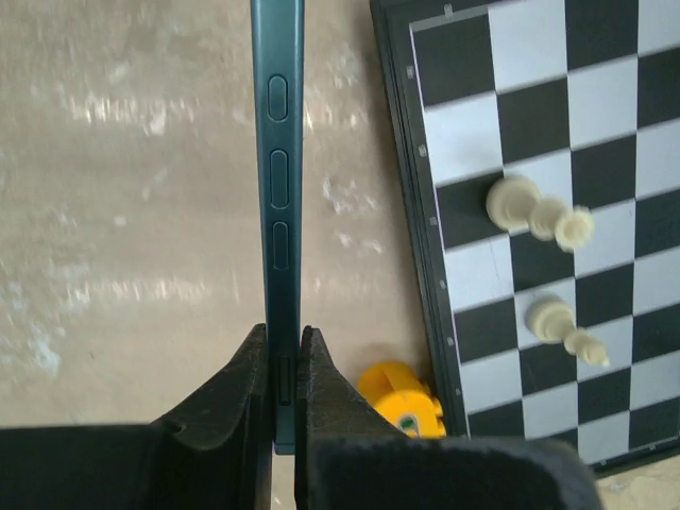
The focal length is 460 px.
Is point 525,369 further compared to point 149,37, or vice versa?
point 525,369

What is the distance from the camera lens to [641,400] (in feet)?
0.976

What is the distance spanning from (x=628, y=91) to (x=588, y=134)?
26 millimetres

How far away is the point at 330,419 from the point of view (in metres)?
0.075

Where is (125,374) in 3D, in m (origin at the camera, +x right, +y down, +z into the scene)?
(-0.121, 0.067, 0.248)

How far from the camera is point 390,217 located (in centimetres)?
24.6

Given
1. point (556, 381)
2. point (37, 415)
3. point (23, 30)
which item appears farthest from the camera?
point (556, 381)

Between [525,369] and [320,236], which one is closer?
[320,236]

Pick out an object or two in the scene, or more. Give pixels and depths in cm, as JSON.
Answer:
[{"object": "yellow round-topped block", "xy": [402, 398], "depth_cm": 24.9}, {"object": "black-and-white chessboard", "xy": [599, 159], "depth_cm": 23.5}]

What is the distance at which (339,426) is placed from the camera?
7.3 centimetres

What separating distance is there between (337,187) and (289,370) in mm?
136

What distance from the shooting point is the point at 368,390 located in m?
0.263

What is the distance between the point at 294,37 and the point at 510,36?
6.70 inches

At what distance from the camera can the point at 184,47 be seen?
201 mm

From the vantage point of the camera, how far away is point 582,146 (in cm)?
23.1

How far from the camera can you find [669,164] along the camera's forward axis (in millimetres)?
243

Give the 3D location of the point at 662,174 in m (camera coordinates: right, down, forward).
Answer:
(0.166, -0.041, 0.244)

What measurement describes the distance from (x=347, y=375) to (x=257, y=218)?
0.110 meters
